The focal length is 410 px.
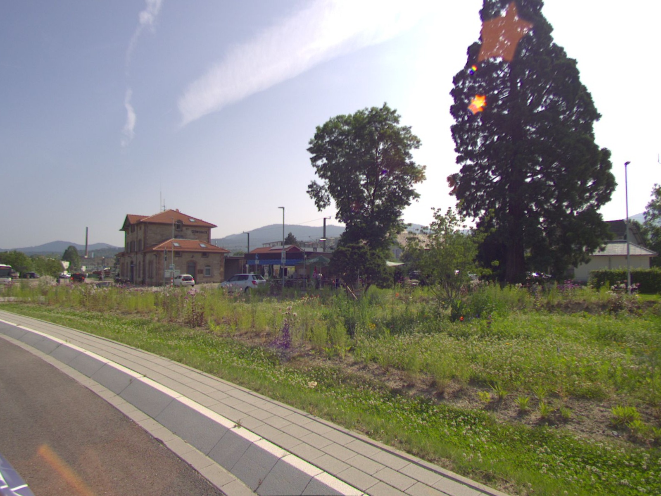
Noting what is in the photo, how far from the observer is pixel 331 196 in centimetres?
4084

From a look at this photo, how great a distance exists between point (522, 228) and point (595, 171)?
6631 mm

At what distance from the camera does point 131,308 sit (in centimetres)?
1176

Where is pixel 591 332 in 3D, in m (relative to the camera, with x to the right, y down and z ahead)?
(5.47, 1.73, 8.92)

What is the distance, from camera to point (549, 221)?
115 feet

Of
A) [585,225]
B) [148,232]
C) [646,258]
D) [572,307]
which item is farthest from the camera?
[148,232]

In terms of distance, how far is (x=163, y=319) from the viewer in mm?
10519

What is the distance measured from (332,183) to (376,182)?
16.5 ft

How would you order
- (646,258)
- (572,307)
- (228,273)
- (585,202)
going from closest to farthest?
1. (572,307)
2. (585,202)
3. (646,258)
4. (228,273)

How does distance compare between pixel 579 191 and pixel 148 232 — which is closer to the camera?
pixel 579 191

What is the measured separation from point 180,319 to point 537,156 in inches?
1206

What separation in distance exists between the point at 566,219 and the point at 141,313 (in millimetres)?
32818

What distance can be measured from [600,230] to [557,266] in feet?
13.9

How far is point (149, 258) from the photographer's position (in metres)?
54.5

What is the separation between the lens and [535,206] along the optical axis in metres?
34.0

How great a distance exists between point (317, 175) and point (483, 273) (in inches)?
1326

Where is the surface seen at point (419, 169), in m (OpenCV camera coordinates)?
(8.23, -7.10, 38.94)

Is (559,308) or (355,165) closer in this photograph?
(559,308)

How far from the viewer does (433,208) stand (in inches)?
427

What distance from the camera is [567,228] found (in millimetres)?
35005

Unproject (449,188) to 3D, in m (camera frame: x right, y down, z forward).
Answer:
(11.08, -5.43, 39.14)

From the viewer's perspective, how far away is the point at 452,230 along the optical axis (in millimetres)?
10014

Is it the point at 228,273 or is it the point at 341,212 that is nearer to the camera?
the point at 341,212
